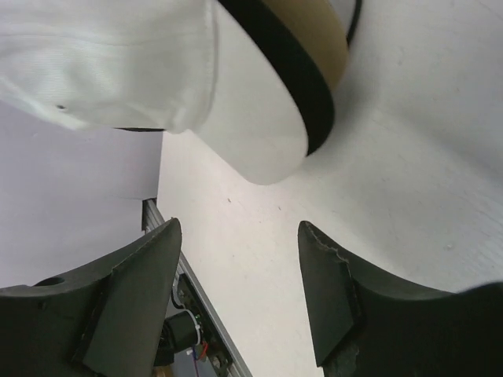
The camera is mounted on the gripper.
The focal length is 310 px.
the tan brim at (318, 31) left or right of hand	right
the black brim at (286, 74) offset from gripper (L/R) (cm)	2.5 to the right
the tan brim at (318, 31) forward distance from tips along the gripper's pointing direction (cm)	10.4
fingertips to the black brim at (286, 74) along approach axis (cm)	8.1
